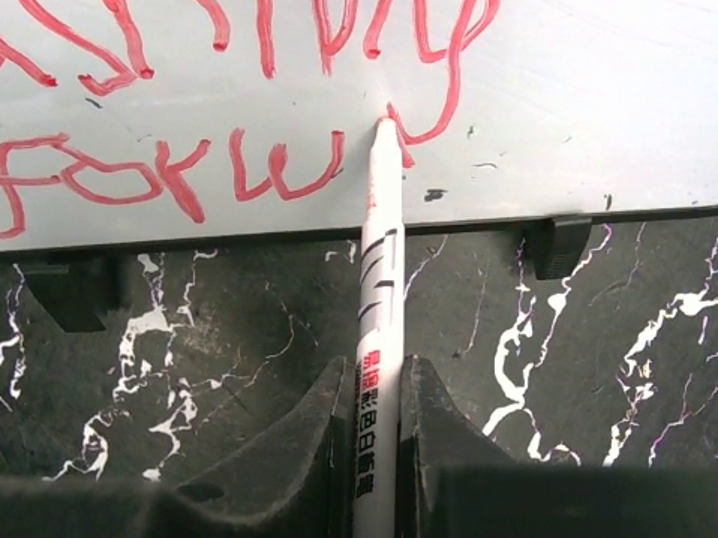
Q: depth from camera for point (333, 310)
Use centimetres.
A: Around 23.6 cm.
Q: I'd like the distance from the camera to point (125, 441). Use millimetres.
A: Around 236 mm.
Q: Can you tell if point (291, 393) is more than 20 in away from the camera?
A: No.
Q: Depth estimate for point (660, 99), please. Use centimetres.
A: Around 16.6 cm.
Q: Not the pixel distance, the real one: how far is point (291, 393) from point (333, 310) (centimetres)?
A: Around 3.4 cm.
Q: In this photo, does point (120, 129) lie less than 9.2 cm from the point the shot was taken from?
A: No.
